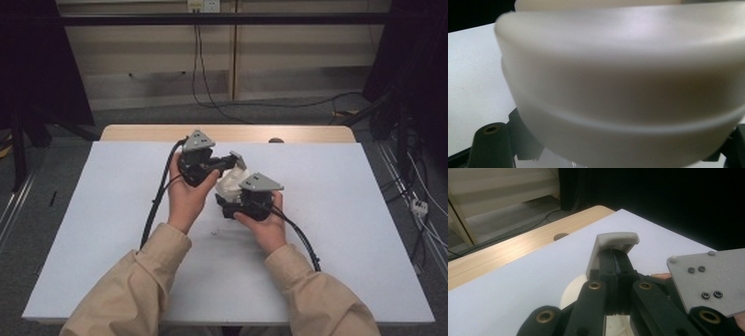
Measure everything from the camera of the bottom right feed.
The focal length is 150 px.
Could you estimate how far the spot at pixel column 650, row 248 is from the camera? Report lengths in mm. Its depth is about 382 mm.
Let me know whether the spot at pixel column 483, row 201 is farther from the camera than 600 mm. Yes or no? Yes
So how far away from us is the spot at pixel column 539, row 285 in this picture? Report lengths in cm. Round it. The camera is 27 cm from the spot at pixel column 539, row 285.
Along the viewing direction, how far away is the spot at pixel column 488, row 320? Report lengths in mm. 217 mm from the camera.
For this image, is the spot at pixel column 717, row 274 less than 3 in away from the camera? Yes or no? No
